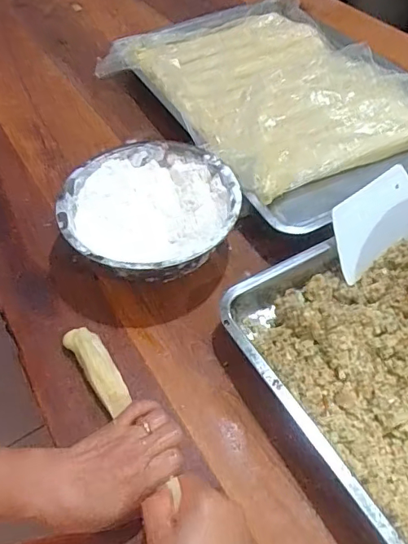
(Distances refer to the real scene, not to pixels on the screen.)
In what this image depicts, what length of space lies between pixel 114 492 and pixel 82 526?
39mm

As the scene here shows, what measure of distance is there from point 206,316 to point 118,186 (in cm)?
22.6

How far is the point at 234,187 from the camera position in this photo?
61.7cm

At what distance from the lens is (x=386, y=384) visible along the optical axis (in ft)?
1.683

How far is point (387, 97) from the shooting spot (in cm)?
78.8

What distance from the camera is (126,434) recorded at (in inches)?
17.69

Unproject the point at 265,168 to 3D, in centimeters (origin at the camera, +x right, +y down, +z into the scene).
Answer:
(8.3, -14.2, 66.4)

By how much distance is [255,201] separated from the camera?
0.652 m

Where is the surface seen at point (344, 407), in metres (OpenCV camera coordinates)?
(0.141, 0.136, 0.504)

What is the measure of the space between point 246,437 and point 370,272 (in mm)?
255

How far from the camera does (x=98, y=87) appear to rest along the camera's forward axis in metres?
0.903

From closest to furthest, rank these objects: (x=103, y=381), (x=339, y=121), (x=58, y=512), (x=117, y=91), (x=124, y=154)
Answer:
(x=58, y=512) → (x=103, y=381) → (x=124, y=154) → (x=339, y=121) → (x=117, y=91)

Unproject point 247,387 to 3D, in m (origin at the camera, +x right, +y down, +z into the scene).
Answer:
(0.047, 0.123, 0.530)

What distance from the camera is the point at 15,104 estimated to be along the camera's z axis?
3.036ft

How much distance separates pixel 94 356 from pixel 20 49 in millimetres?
750

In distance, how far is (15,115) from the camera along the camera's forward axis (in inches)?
36.23

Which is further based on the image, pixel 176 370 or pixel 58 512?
pixel 176 370

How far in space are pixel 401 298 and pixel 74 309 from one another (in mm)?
388

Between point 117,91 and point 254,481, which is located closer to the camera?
point 254,481

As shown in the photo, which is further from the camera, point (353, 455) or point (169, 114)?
point (169, 114)

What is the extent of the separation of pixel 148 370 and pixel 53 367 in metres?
0.108

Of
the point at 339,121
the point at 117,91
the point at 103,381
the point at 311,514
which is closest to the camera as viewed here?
the point at 311,514

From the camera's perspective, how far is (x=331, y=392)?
515 millimetres
